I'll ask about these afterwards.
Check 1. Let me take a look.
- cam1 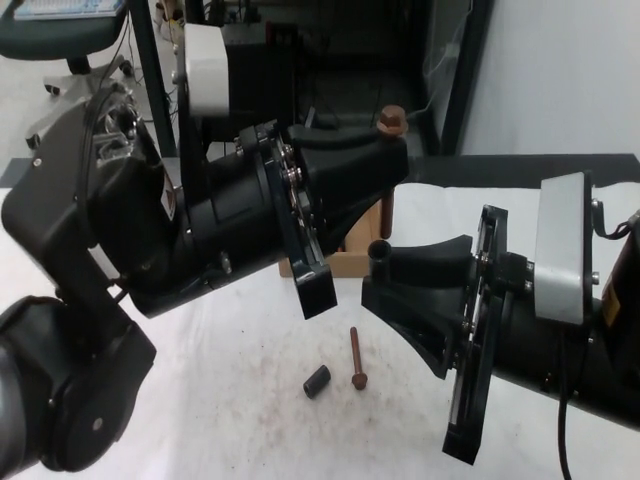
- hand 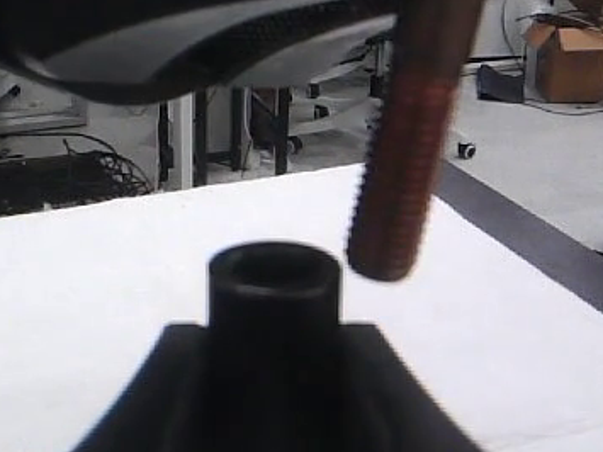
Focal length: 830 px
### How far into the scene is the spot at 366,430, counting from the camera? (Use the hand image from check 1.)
10 cm

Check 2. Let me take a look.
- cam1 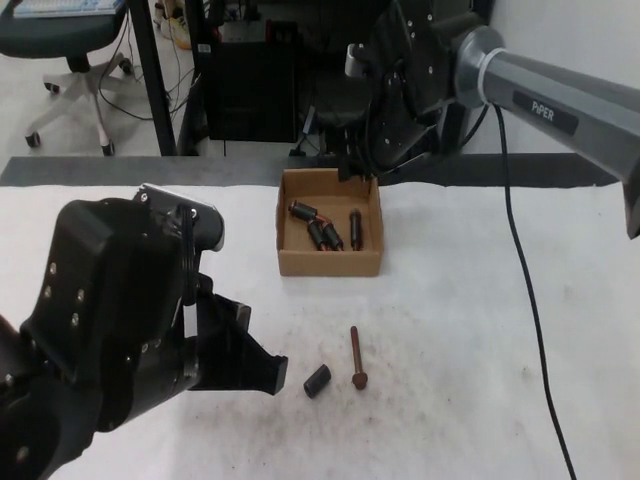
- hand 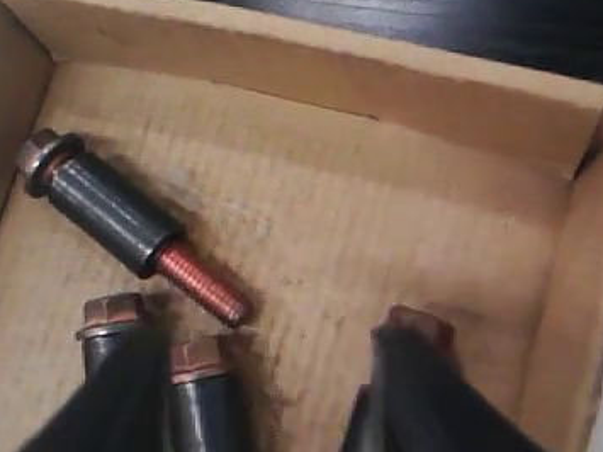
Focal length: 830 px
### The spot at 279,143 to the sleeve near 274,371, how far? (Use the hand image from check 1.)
247 cm

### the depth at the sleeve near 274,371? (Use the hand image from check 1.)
11 cm

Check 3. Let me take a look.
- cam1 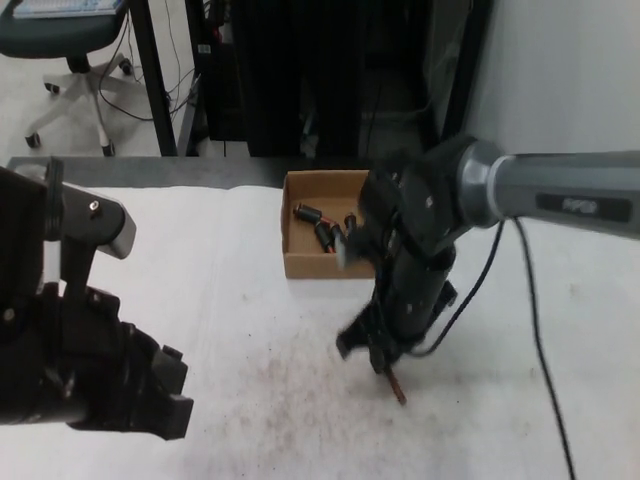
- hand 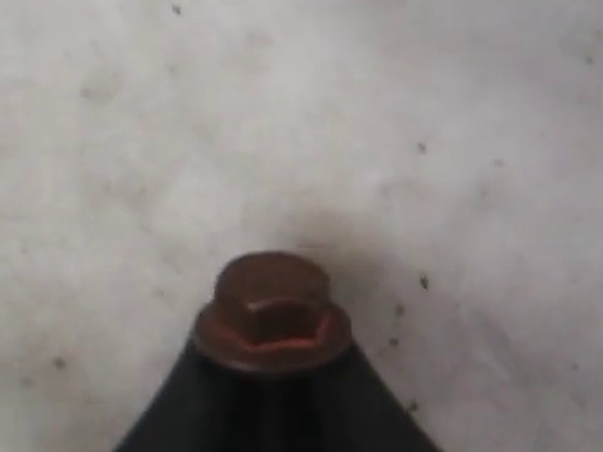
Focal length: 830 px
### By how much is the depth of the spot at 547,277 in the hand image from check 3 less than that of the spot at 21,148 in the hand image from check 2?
8 cm

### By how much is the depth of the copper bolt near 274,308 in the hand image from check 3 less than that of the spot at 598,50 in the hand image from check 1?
321 cm

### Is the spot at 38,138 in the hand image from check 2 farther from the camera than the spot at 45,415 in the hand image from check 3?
yes

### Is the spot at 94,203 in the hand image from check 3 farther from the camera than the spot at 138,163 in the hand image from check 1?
no

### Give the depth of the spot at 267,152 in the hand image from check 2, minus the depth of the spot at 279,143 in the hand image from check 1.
-234 cm

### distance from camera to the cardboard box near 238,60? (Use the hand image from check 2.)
21 cm

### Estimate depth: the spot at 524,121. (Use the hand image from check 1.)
329 cm

